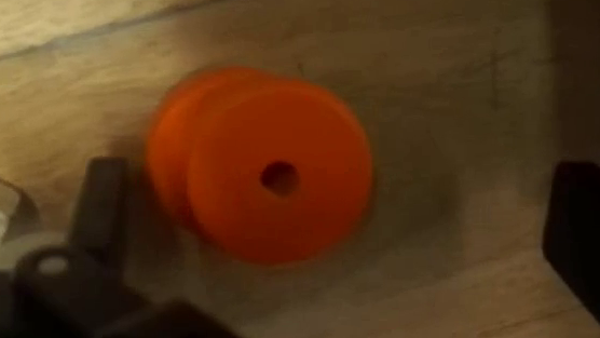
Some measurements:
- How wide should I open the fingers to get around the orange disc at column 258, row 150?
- Probably around 4.5 cm.
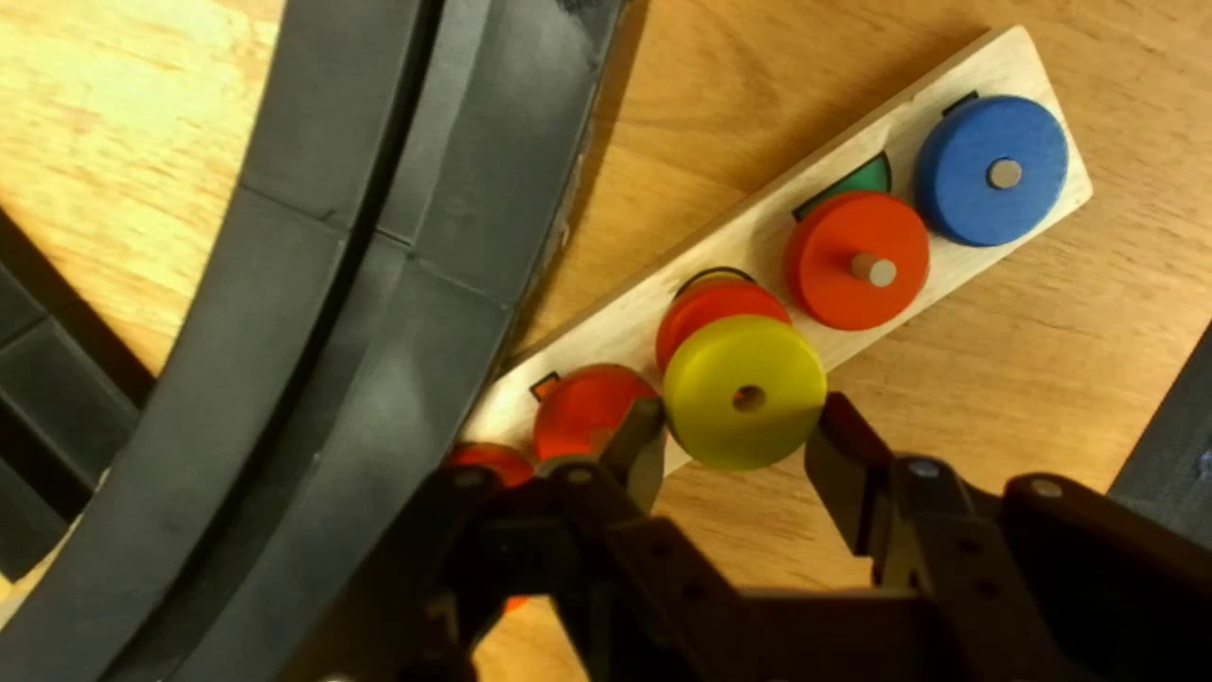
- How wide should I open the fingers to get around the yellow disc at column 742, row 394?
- Probably around 3.6 cm.
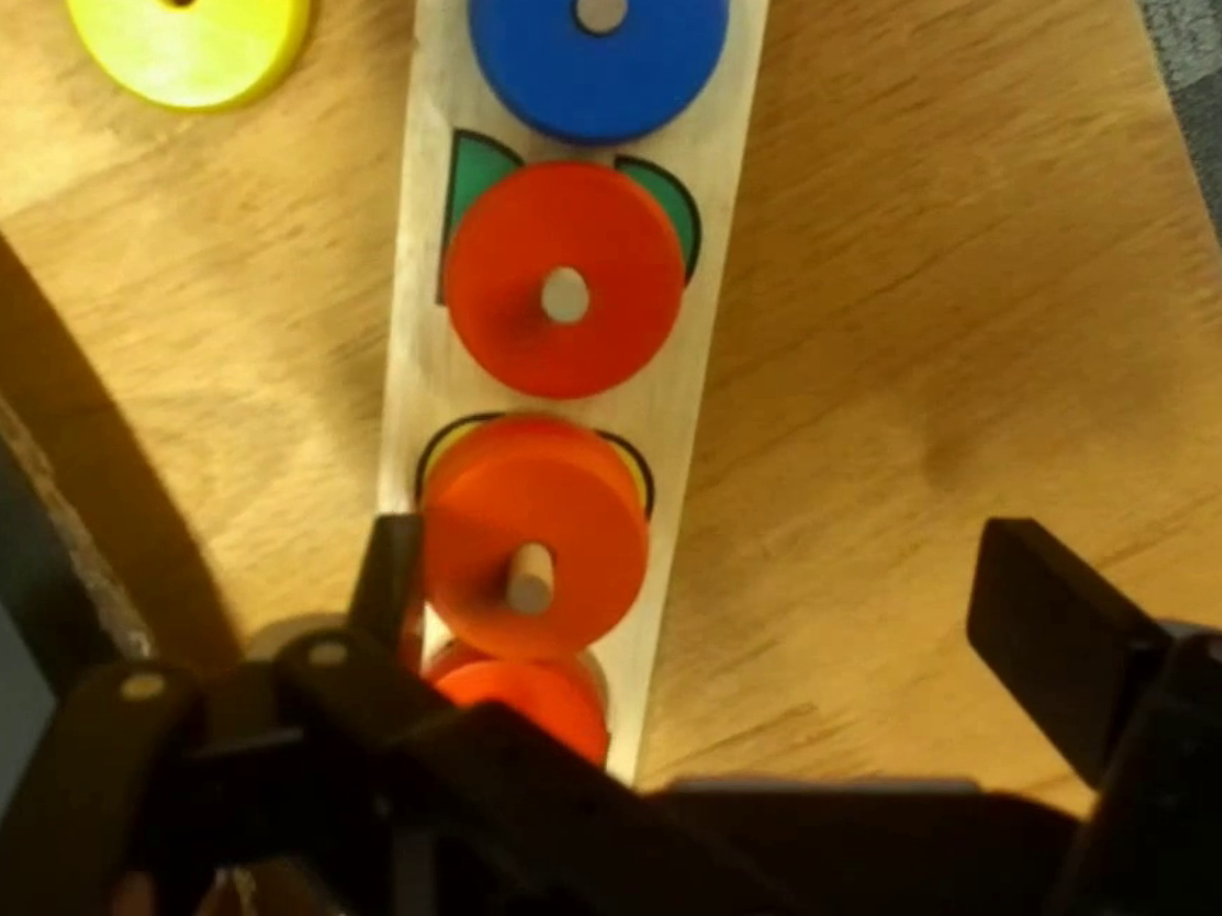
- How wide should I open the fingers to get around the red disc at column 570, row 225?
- Probably around 3.7 cm.
